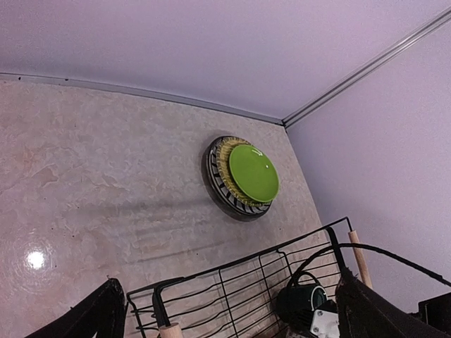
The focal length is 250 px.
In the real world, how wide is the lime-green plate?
15.2 centimetres
